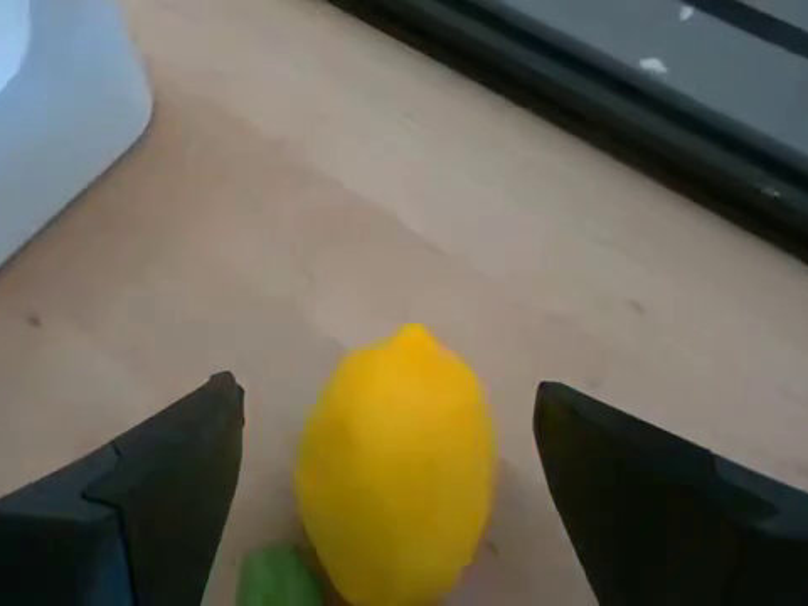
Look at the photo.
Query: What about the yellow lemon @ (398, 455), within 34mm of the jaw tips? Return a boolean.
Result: true
